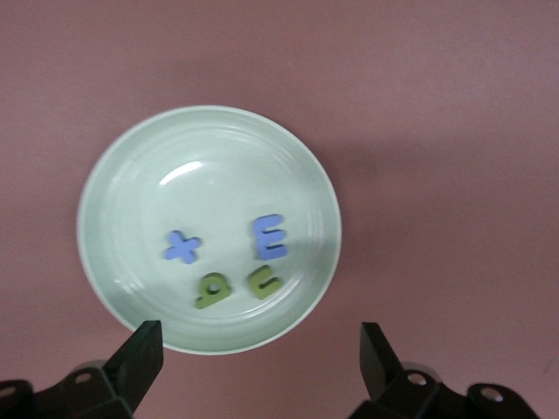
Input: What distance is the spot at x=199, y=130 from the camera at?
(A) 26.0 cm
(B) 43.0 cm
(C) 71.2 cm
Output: A
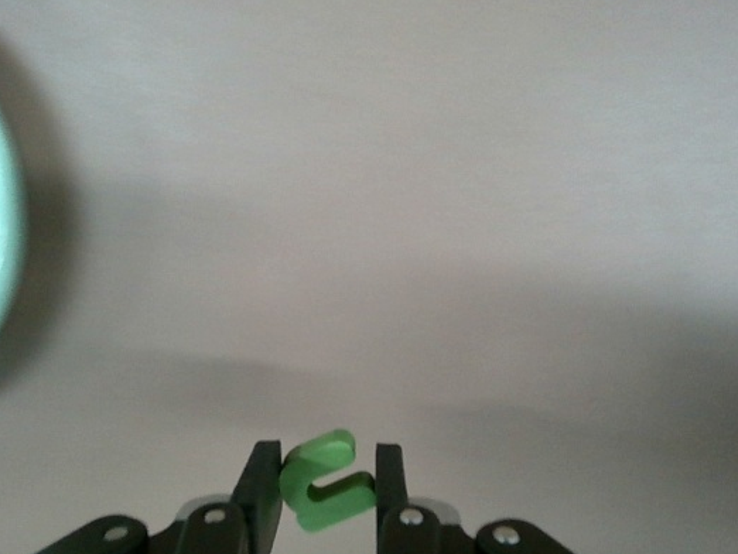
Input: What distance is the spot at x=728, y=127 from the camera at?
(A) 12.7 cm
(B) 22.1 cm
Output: B
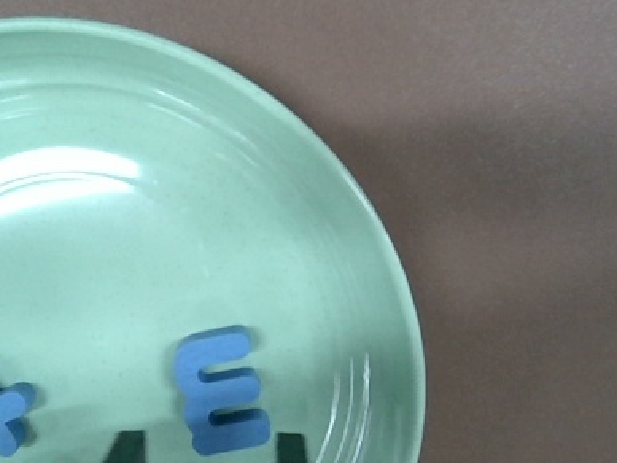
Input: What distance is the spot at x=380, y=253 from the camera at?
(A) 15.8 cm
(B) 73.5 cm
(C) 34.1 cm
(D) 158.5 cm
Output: A
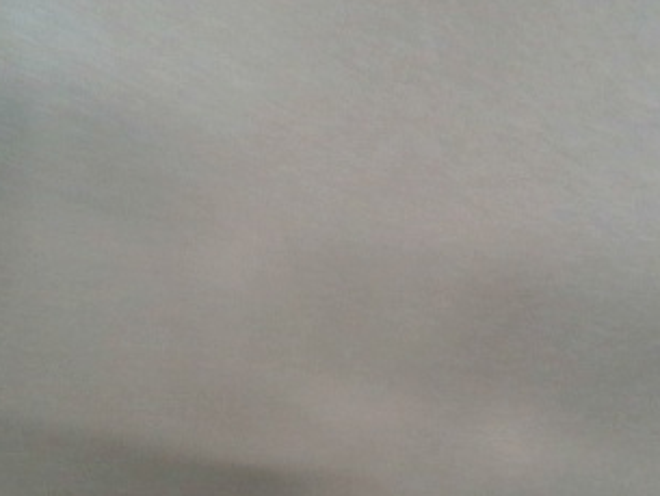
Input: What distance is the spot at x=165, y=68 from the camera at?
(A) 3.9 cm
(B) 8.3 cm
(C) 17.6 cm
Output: C
